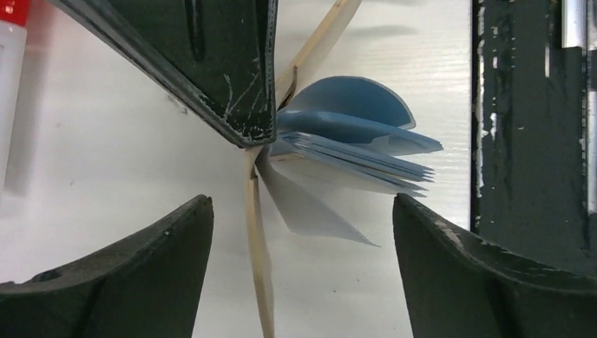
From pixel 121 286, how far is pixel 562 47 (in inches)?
10.09

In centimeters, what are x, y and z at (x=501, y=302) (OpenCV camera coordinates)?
(3.6, 2.4, 6.6)

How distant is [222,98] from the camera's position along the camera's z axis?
0.11 meters

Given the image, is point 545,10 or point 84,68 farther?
point 84,68

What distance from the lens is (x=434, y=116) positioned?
0.23 m

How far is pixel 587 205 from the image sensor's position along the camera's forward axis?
8.31 inches

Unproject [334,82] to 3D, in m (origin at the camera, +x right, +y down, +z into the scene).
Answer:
(0.013, -0.031, 0.132)

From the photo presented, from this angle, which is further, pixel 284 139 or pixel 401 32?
pixel 401 32

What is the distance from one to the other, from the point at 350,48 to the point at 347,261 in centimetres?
13.5

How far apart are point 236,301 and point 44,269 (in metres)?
0.14

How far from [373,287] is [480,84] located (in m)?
0.14

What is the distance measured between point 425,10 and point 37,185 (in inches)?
11.48

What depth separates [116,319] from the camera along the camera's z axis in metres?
0.07

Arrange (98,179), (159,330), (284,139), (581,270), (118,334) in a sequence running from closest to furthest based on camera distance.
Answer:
(118,334)
(159,330)
(284,139)
(581,270)
(98,179)

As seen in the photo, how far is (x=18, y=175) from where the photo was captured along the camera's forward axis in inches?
10.78

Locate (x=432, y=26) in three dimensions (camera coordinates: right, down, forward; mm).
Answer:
(84, -89, 228)

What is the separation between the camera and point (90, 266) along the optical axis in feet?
0.27

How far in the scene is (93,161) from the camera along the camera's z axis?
0.26 metres

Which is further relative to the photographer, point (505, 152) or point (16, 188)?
point (16, 188)

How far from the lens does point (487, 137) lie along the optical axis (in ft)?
0.73

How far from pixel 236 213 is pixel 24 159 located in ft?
0.54

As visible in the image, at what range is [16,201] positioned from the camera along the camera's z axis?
0.900 feet

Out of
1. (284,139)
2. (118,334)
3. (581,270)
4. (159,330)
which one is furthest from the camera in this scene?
(581,270)
